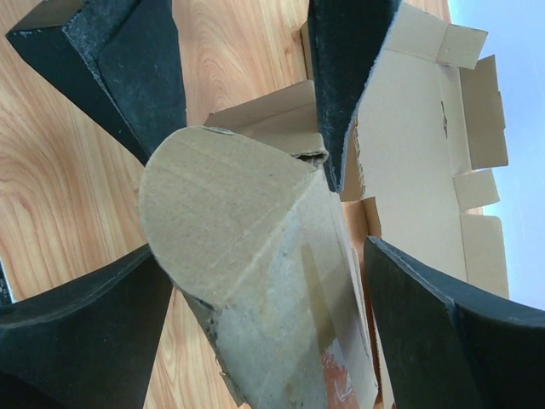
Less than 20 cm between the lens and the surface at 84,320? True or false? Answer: True.
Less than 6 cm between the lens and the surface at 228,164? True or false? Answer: False.
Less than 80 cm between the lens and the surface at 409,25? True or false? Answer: True.
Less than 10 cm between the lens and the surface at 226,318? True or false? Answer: True.
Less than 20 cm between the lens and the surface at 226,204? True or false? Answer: True.
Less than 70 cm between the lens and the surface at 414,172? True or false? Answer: True.
